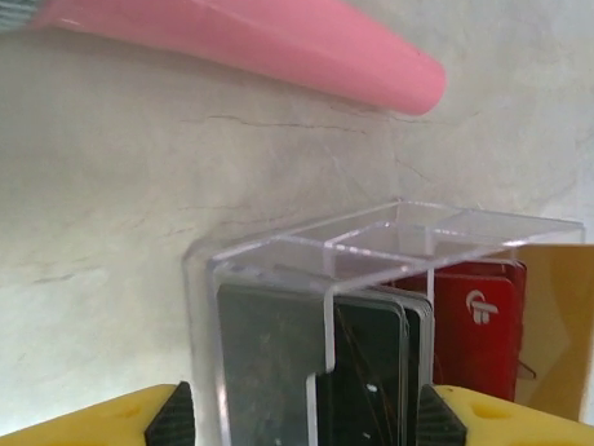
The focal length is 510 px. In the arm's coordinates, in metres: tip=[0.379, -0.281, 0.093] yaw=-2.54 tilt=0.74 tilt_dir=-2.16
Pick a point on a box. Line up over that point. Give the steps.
Box: pixel (256, 363)
Where the gripper would land: (145, 304)
Gap right in the image ≈ 0.024 m
Gap up in the image ≈ -0.019 m
Image right, in the arm's axes = (cos(yaw), sin(yaw)) = (cos(-2.54), sin(-2.54)) = (-0.824, -0.566)
Image up, in the arm's axes = (-sin(yaw), cos(yaw)) = (0.566, -0.824)
Move = gap right * image right + gap up * image up = 0.024 * (-0.824, -0.566) + (-0.019) * (0.566, -0.824) = (-0.031, 0.002) m
Goal = tip + move = (0.379, -0.281) + (-0.031, 0.002) = (0.348, -0.279) m
Length of the move = sqrt((-0.031)^2 + 0.002^2) = 0.031 m
Lined up before the move (within 0.02 m)? 0.031 >= 0.02, so no
